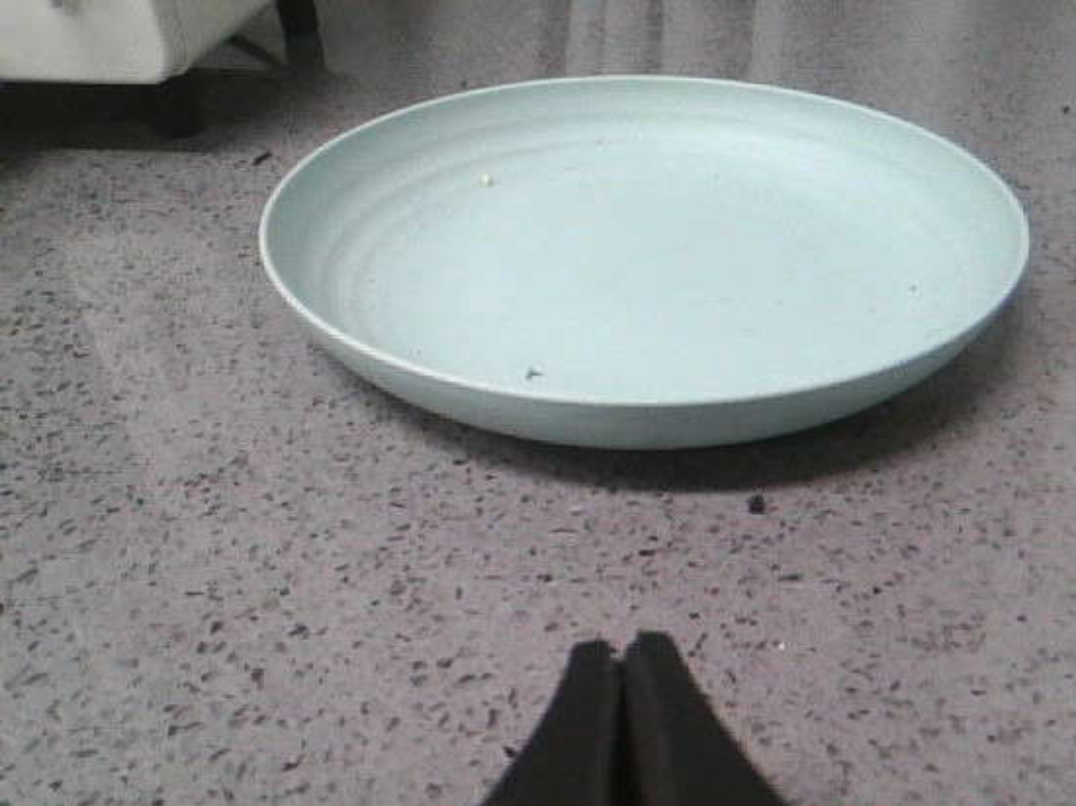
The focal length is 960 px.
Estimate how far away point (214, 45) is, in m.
0.36
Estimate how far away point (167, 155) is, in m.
0.35
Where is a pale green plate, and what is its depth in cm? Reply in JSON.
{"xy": [628, 259], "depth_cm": 28.2}
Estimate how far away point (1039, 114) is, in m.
0.39
